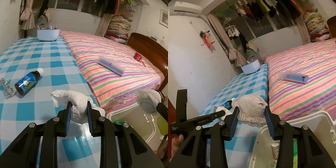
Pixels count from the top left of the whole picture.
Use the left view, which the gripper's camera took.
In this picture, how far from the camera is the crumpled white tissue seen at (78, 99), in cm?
Somewhere near 11.1cm.
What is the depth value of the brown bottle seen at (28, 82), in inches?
Close to 7.5in.
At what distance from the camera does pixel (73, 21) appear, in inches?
Maybe 78.2in.
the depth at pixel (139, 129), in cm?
Roughly 25.8cm.
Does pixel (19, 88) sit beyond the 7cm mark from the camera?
yes
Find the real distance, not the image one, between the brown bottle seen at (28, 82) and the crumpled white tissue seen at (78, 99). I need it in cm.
Around 17.2cm.
